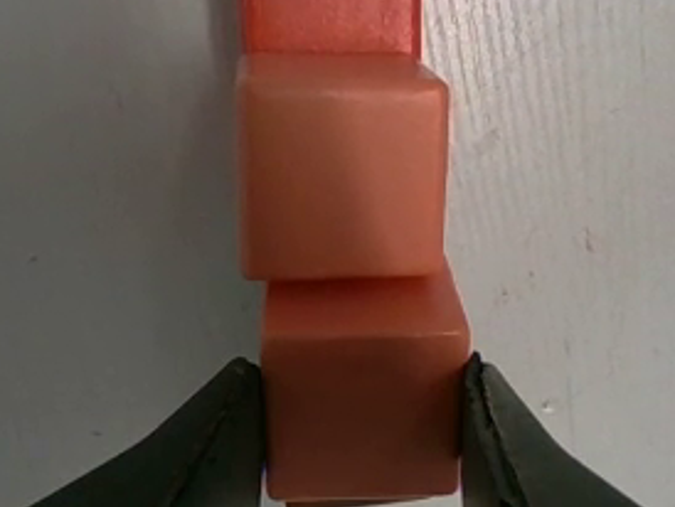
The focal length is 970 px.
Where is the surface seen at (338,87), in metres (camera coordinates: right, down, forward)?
(0.000, -0.023, 0.135)

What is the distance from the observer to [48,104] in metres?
0.188

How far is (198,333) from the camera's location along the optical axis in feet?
0.678

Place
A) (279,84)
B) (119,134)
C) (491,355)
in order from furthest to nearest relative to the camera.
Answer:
(491,355) → (119,134) → (279,84)

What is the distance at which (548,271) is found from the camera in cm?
21.1

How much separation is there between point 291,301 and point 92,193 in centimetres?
6.8

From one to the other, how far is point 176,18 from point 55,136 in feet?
0.107

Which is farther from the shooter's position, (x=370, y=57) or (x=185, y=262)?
(x=185, y=262)

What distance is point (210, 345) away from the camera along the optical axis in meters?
0.208

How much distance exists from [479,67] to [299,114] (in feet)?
0.234

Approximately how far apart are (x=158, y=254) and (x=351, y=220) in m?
0.072

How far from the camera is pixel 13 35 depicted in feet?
0.603

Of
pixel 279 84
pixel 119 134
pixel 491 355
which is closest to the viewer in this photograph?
pixel 279 84

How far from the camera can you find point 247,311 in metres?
0.206

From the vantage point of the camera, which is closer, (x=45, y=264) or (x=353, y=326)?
(x=353, y=326)

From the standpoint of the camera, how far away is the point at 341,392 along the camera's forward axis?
0.460 ft

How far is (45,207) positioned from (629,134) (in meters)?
0.121

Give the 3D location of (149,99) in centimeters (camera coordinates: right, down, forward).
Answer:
(-3.6, -3.0, 19.0)

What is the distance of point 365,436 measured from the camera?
0.472 ft

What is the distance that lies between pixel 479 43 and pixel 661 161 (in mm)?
49

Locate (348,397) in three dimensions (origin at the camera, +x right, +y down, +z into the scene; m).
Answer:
(0.002, 0.021, 0.141)

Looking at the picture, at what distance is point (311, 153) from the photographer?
0.136 metres

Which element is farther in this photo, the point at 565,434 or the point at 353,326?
the point at 565,434
